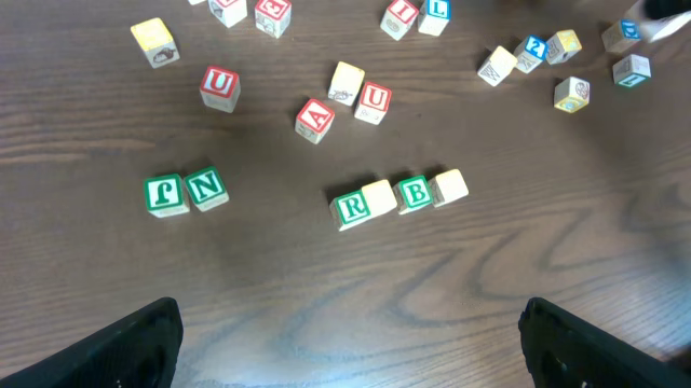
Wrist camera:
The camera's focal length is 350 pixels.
Which appears later when sweeping across the photo from left to right, the yellow block located at 149,31 or the pale block located at 349,75? -> The pale block.
After a horizontal mirror of the image, is the pale block located at 349,75 found to the right or left of the yellow block located at 149,31? -> Left.
With a gradient filter shading the lower part of the frame, which of the yellow block located at 149,31 or the green-lettered block located at 205,186 receives heavier shading? -> The green-lettered block.
